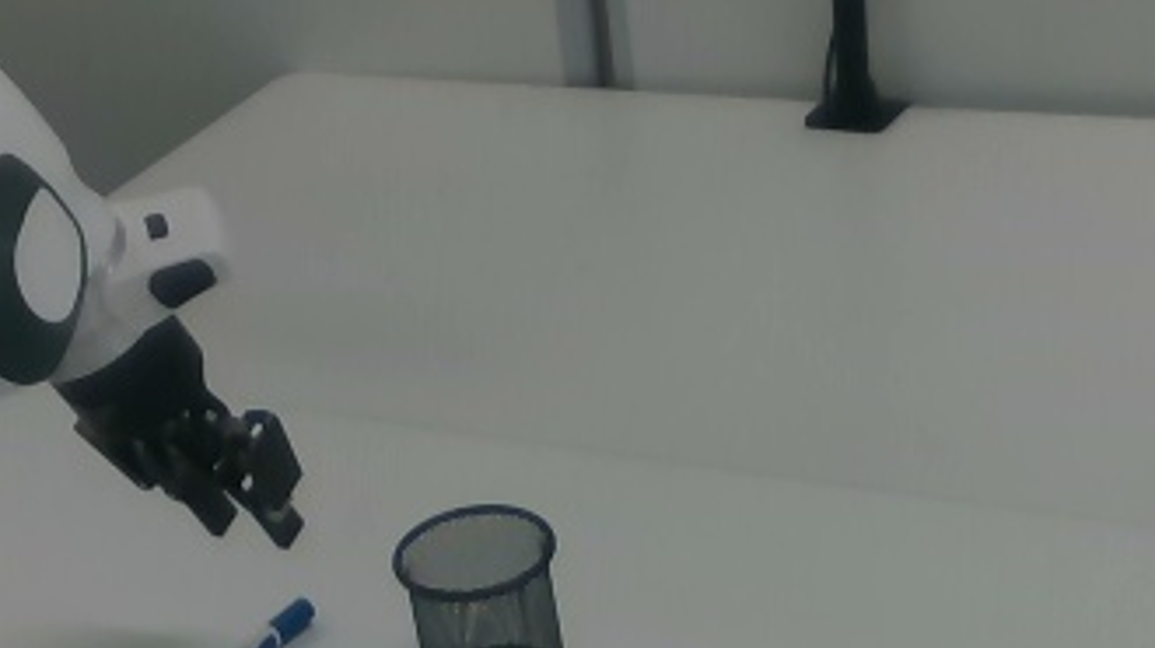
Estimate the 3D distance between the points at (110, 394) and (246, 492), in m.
0.11
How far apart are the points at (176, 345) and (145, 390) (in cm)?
3.0
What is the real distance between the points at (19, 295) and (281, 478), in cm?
25.0
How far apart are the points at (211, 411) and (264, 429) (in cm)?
3.2
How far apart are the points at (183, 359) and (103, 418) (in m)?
0.05
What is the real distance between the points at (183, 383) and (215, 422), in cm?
3.0
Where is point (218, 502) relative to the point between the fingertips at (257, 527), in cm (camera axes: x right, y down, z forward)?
-2.4, -1.5, 0.8
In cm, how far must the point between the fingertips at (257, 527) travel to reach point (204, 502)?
3.4
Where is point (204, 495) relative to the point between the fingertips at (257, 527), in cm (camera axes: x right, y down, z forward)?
-3.0, -1.8, -0.3
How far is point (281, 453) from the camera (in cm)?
115.8
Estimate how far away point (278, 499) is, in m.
1.17
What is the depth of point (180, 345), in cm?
112.4
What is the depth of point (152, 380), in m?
1.11
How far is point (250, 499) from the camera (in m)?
1.18
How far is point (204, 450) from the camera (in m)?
1.16
